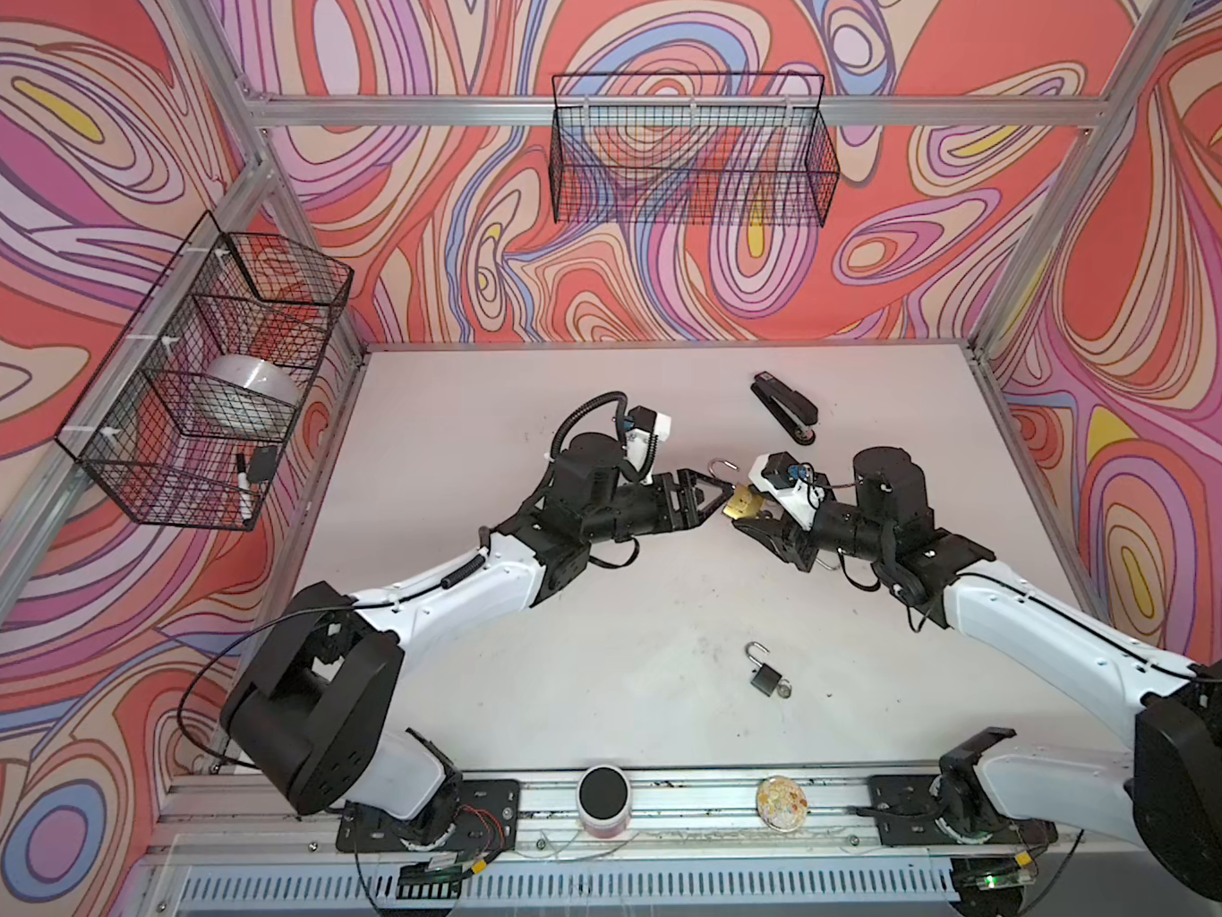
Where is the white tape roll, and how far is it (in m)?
(255, 395), 0.708 m
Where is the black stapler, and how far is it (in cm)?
(799, 415), 108.4 cm
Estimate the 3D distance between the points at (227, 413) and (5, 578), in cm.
24.4
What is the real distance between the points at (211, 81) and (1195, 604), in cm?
140.4
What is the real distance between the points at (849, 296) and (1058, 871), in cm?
86.9
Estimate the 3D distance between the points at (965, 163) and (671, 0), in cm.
52.1
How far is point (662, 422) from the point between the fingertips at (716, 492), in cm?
11.2
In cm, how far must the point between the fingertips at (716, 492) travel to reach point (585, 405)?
24.7
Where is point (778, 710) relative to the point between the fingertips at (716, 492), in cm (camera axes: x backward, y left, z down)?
-2.1, -8.0, 27.5
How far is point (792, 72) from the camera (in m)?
0.927
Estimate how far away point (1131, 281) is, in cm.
90.1
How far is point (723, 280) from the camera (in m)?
1.184
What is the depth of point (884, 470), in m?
0.652
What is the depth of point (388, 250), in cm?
112.0
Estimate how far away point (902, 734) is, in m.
0.825
